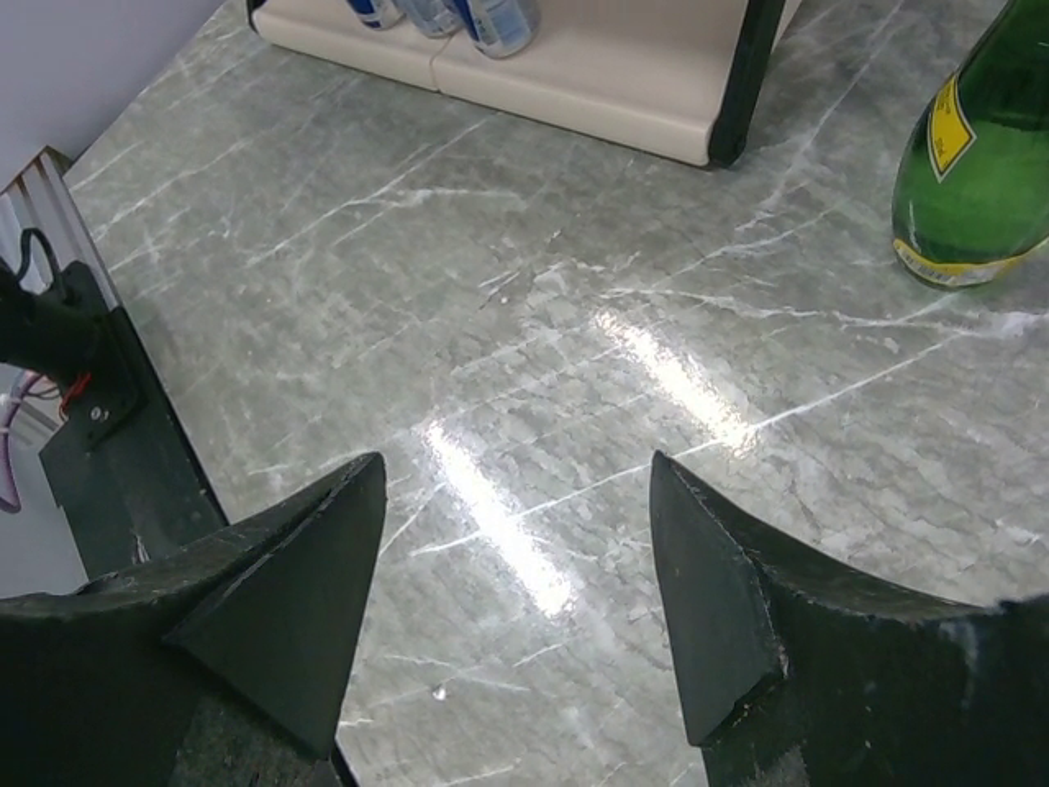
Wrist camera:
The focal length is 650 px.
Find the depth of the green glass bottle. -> 25.7 cm
